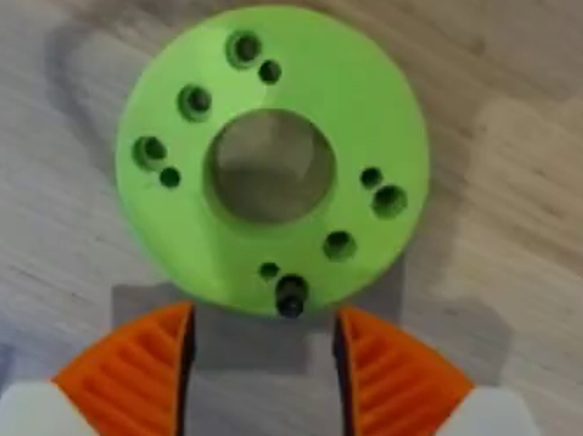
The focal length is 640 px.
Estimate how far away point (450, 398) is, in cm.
13.5
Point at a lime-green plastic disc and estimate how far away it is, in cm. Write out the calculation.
Pixel: (268, 58)
Opposite edges: (118, 161), (428, 161)
Size in pixels = 428 - 118 = 310 px
True size ~ 8.8 cm
Distance from the camera = focal length * true size / size in pixels = 640 * 8.8 / 310 = 18.2 cm
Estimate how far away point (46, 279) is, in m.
0.22
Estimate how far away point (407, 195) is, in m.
0.18
